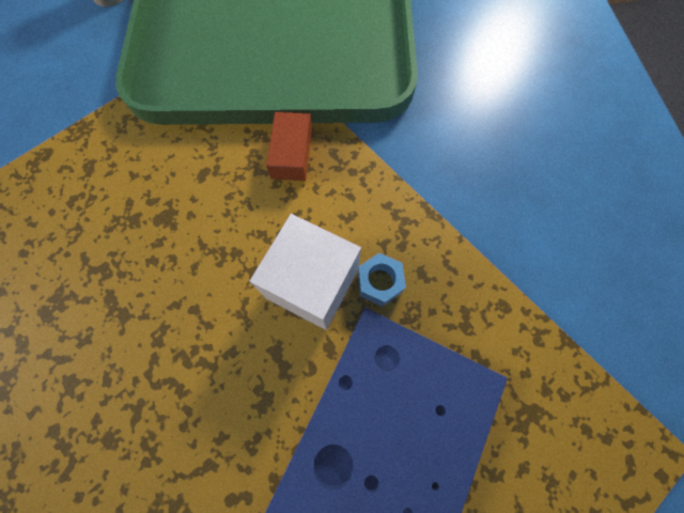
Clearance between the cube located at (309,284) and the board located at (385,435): 2 cm
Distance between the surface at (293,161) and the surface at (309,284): 11 cm
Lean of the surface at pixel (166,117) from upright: 0 degrees
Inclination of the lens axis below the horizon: 71 degrees
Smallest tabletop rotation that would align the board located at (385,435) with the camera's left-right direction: 63 degrees
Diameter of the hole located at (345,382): 1 cm
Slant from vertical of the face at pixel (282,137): 90 degrees
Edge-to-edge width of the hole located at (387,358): 2 cm
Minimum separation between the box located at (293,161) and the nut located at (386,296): 9 cm
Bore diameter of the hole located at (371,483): 1 cm
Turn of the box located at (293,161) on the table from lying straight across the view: 86 degrees
